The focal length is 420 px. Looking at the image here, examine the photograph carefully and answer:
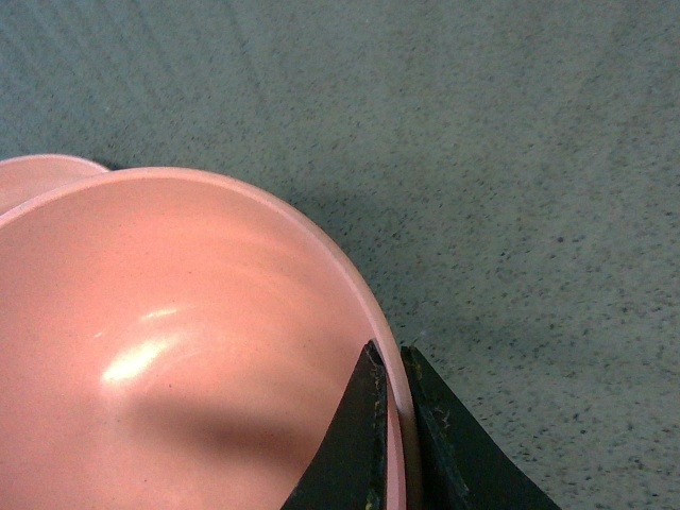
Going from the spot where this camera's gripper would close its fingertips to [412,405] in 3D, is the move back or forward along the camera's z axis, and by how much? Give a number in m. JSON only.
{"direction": "back", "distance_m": 0.021}

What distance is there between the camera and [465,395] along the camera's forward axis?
7.82 inches

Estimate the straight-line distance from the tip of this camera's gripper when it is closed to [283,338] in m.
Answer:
0.043

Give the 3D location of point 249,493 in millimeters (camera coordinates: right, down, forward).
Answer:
(-28, 71, 128)

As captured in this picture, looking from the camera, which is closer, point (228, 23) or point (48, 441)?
point (48, 441)

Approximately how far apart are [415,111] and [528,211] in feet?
0.336

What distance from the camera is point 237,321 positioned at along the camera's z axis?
140 millimetres

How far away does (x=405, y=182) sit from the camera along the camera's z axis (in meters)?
0.258

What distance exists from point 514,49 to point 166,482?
323 mm

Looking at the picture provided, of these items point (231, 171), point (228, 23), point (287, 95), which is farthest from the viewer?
point (228, 23)

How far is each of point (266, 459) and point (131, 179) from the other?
0.299ft

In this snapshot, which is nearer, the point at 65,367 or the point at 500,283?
the point at 65,367

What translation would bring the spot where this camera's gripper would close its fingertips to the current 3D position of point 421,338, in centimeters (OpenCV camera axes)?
(3.3, 1.7, 11.4)

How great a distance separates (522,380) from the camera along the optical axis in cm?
19.7

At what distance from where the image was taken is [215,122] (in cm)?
30.9

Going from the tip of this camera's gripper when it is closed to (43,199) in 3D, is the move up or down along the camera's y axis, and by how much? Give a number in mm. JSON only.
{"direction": "up", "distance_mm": 38}

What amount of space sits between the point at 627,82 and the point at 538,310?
17.0 centimetres

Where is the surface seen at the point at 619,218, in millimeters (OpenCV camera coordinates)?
(150, -22, 226)

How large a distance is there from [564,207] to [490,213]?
40 mm

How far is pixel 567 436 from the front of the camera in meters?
0.184

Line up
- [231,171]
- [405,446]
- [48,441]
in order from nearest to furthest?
[405,446] < [48,441] < [231,171]

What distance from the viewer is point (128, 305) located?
0.141m

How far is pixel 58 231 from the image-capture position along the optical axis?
0.383ft

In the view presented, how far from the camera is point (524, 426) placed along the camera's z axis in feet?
0.619

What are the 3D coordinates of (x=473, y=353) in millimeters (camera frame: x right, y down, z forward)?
(65, 46, 207)

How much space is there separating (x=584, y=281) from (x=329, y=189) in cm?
15.1

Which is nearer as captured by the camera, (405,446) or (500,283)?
(405,446)
